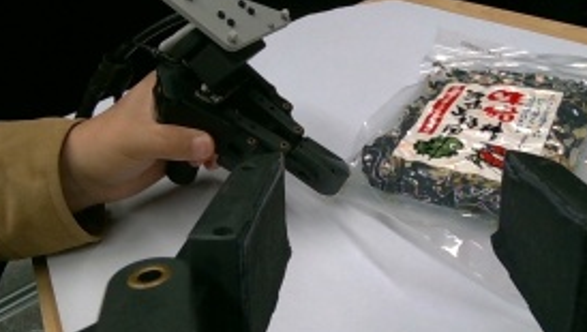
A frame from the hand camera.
The spot at x=191, y=31 lies at roughly 28 centimeters from the camera.
In the depth comparison of the spot at x=579, y=97 and the spot at x=328, y=43, the closer one is the spot at x=579, y=97.
Measured in 3D, the distance from the spot at x=191, y=31 to the spot at x=5, y=174 is 17 centimeters.
Of the spot at x=163, y=127 and the spot at x=549, y=39, the one in front from the camera's view is the spot at x=163, y=127.
Measured from the camera, the spot at x=266, y=129 is 33 centimeters away.
The camera is separated from the spot at x=5, y=174 by 35 centimeters.
The Euclidean distance from the spot at x=328, y=43 to the spot at x=549, y=39 measures 25 centimeters.
